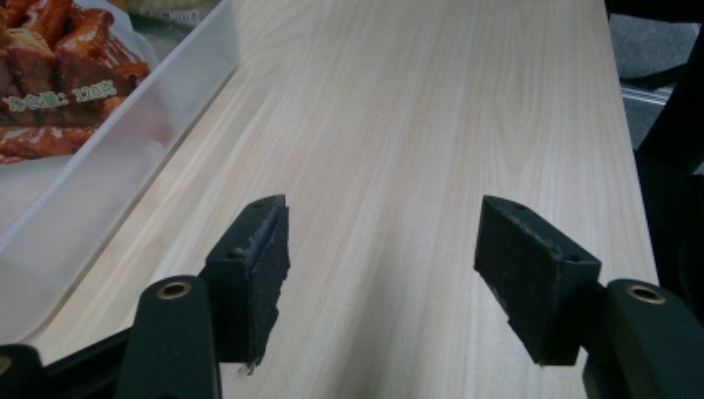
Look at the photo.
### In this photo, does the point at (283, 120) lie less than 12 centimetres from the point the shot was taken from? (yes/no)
No.

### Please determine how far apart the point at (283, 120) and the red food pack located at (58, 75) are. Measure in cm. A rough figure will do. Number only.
11

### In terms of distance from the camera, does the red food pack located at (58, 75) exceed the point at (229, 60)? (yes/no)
No.

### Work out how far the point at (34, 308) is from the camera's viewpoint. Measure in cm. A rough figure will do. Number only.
14

